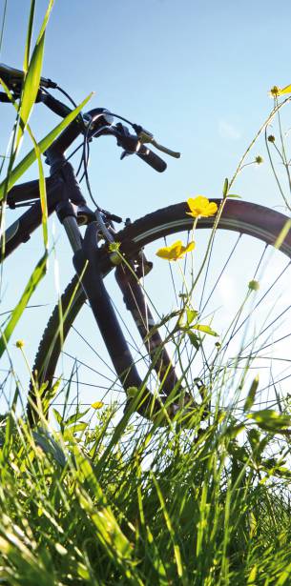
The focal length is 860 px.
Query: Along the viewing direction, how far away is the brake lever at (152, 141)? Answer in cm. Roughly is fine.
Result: It's roughly 142 cm from the lens.
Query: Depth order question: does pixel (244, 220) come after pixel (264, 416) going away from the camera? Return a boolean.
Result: True
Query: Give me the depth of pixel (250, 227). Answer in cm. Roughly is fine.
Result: I'd say 109 cm.
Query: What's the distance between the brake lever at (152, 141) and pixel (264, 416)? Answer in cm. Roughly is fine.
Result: Close to 86 cm.
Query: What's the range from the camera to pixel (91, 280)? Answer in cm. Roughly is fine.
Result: The depth is 119 cm.
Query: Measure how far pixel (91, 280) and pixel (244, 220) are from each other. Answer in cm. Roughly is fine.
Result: Around 23 cm, point to point.
